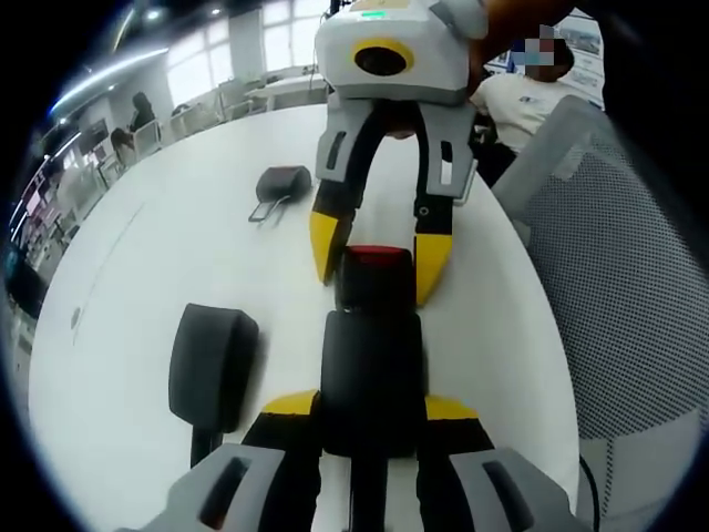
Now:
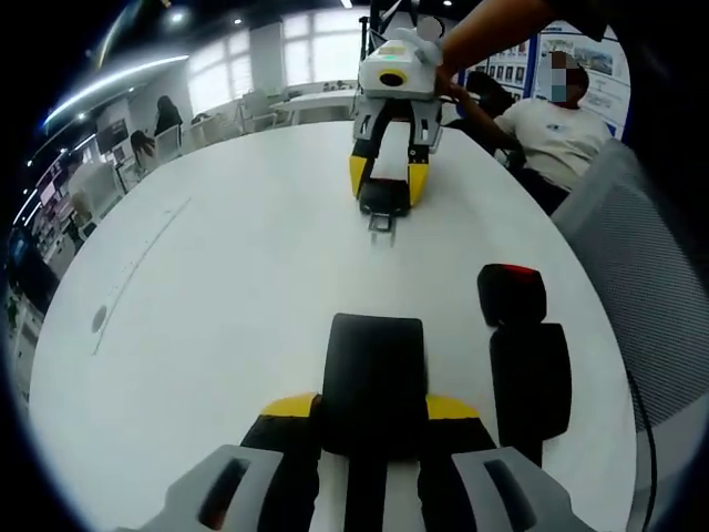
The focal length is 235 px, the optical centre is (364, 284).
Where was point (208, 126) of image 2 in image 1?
[189, 117]
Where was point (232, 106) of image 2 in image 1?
[211, 95]
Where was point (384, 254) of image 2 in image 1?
[271, 237]
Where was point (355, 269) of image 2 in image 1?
[241, 254]
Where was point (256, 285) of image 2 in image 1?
[172, 274]
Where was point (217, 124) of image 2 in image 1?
[198, 114]
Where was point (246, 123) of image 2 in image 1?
[225, 111]
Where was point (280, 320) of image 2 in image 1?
[181, 302]
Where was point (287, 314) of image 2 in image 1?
[186, 296]
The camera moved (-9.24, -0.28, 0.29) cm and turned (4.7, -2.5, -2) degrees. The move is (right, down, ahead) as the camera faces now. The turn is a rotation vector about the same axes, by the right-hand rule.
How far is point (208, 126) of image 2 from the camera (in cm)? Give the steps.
In image 1: (189, 117)
Lens distortion: too large to triangulate
Depth ~ 277.1 cm
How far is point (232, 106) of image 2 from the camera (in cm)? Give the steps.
In image 1: (211, 95)
Lens distortion: too large to triangulate
Depth ~ 271.0 cm
